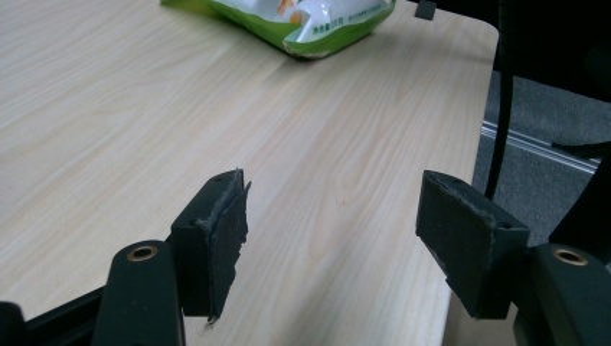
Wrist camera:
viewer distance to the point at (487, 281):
0.07 m.
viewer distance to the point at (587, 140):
1.18 m.
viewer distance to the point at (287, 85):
0.25 m.
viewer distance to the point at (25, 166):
0.19 m.
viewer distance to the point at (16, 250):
0.15 m.
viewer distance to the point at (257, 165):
0.20 m.
